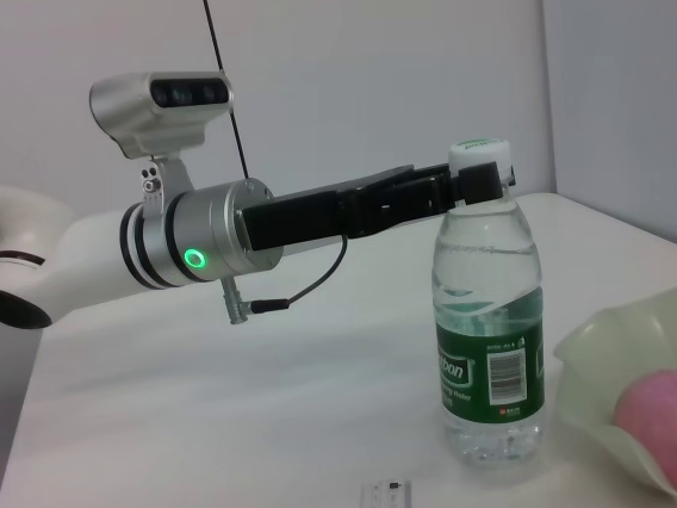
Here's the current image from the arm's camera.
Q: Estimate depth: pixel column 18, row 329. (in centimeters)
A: ~76.2 centimeters
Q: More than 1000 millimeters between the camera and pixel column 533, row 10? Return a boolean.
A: false
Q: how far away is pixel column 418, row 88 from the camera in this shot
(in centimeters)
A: ~80.5 centimeters
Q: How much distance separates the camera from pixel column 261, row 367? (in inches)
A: ~23.1 inches
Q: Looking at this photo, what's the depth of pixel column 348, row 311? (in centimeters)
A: ~65.7 centimeters
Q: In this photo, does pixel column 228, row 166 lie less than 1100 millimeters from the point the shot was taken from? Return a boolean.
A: true
